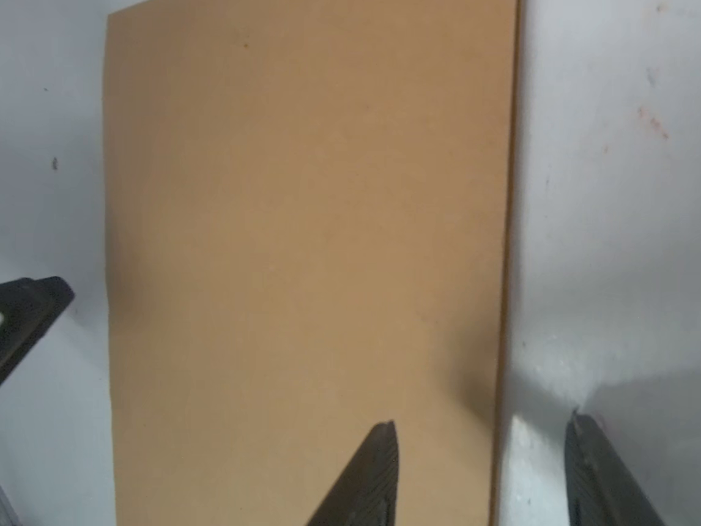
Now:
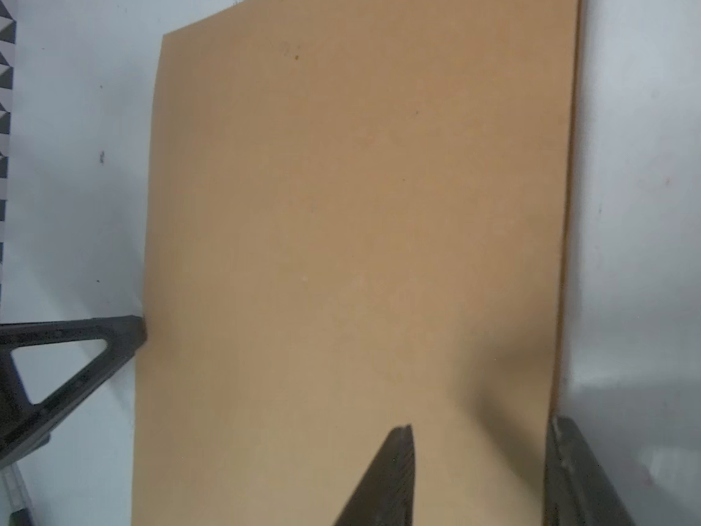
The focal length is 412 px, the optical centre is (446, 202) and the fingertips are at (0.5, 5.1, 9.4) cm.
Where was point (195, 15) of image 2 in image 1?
out of view
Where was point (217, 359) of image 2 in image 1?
[192, 355]
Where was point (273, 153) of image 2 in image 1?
[231, 149]
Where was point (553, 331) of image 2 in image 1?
[498, 320]
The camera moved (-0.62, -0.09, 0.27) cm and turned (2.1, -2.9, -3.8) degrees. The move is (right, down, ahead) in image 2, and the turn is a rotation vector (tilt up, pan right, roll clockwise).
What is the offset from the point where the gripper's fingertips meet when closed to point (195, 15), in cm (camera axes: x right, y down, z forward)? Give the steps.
Match in image 1: out of view, so can't triangulate
Depth by eye ~ 20.7 cm
Right of the camera ~ -12.7 cm
Down from the camera ~ -8.8 cm
Offset = (right, down, depth) - fingertips = (-12.7, -8.8, 20.7) - (0.5, 5.1, 9.4) = (-13.2, -13.9, 11.3) cm
Between the fingers? no
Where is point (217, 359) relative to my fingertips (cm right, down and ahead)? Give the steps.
Match in image 1: (192, 355)
Lens distortion: small
With the camera's turn undone = (192, 355) rotated by (-2.1, 2.9, 3.8) degrees = (207, 351)
Disparity in x = 207 - 217 = -10 px
Pixels from centre = 207 - 446 = -239 px
Depth = (focal length * move right - pixels from centre * move ahead) / disparity = (412 * (-0.62) - (-239) * 0.27) / (-10) = (-255.44 - (-64.53)) / (-10) = -190.91 / (-10) = 19.1 cm
Right of the camera ~ -10.8 cm
Down from the camera ~ 6.8 cm
Offset = (right, down, depth) - fingertips = (-10.8, 6.8, 19.1) - (0.5, 5.1, 9.4) = (-11.3, 1.7, 9.7) cm
Between the fingers? no
